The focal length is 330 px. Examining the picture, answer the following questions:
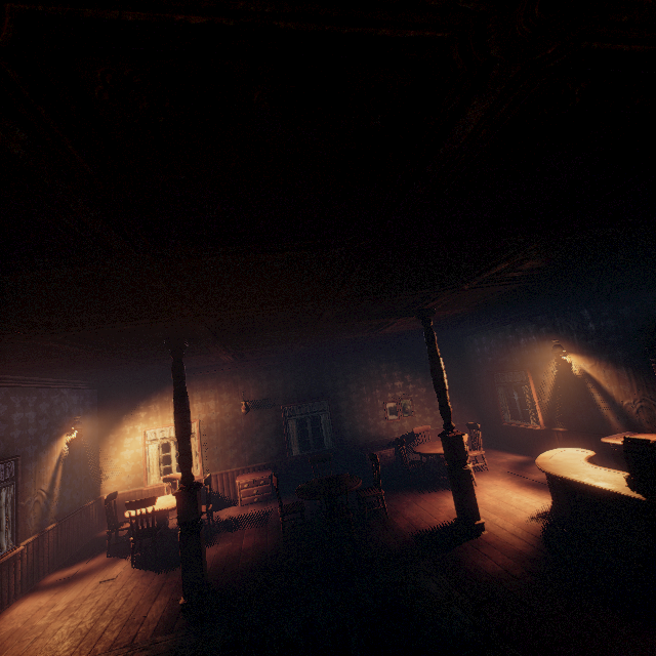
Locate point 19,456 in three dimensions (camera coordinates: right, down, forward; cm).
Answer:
(-582, 243, 620)

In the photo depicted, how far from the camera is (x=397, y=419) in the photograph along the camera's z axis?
1079cm

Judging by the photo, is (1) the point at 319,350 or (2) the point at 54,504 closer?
(2) the point at 54,504

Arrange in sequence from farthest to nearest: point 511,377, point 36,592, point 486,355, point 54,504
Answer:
point 486,355
point 511,377
point 54,504
point 36,592

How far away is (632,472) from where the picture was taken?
4.18 metres

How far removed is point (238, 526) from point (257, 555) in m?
1.74

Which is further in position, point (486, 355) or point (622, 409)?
point (486, 355)

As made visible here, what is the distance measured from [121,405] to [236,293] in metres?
8.21

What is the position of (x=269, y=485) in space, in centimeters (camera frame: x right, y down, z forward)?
(-164, 438, 913)

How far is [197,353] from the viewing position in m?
7.05

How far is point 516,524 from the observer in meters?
5.67

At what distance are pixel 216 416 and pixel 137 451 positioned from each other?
2291 millimetres

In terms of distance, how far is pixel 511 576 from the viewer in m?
4.34

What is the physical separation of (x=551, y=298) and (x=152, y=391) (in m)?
10.8

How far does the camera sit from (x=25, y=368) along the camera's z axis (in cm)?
574

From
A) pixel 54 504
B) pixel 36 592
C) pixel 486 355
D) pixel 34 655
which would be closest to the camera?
pixel 34 655

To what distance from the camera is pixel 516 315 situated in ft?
29.9

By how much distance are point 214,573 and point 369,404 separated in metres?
6.33

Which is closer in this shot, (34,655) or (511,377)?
(34,655)

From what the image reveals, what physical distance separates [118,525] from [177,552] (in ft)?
5.92

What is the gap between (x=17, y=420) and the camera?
6.37 meters

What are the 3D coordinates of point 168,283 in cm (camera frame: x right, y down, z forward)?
(-142, -40, 293)

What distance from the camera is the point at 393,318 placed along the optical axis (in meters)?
6.60
